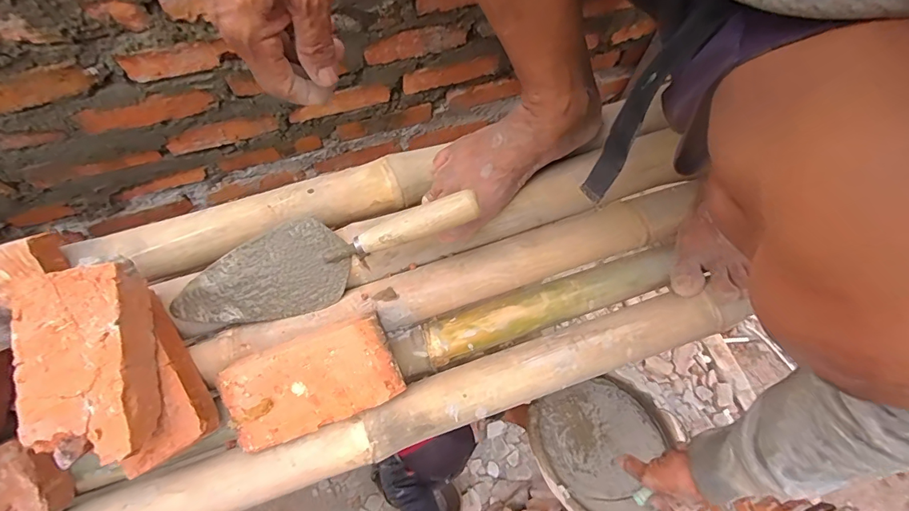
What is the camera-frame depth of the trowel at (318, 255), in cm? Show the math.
Edges: (169, 311), (479, 208)
True size parallel to the image plane ≈ 32.8 cm
Size in the image = sqrt((479 - 169)^2 + (311 - 208)^2) = 327 px
Focal length ≈ 440 px
Distance = focal length * true size / size in the image = 440 * 32.8 / 327 = 44.1 cm
